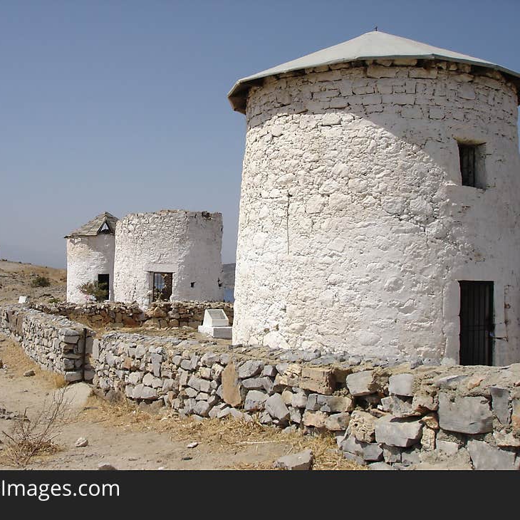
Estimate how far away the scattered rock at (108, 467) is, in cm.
497.7
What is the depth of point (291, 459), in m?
4.65
